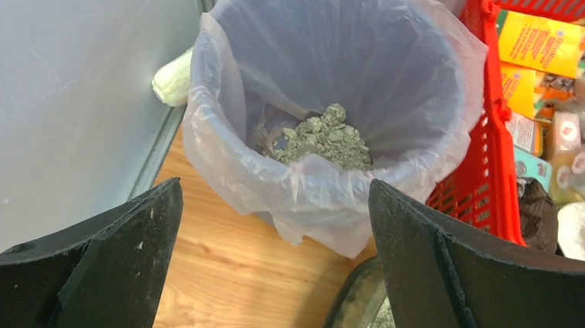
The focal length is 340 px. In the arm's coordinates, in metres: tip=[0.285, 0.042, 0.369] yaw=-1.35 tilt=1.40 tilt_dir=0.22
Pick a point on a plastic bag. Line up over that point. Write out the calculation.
Plastic bag: at (316, 40)
Spot straight below the gripper: (267, 284)
Gap right in the picture ≈ 0.053 m
Gap up in the picture ≈ 0.256 m
Picture right, in the arm's axes = (cos(yaw), sin(yaw)) = (cos(-1.35), sin(-1.35)) = (0.219, -0.976)
Picture up, in the arm's axes = (-sin(yaw), cos(yaw)) = (0.976, 0.219)
Move = gap right · picture right + gap up · picture up = 0.053 · (0.219, -0.976) + 0.256 · (0.976, 0.219) = (0.261, 0.004) m
Target = tip + move = (0.285, 0.042) + (0.261, 0.004) = (0.546, 0.046) m
Length of the move = √(0.261² + 0.004²) = 0.261 m
Lined up to begin with (within 0.02 m)? 0.261 ≥ 0.02, so no
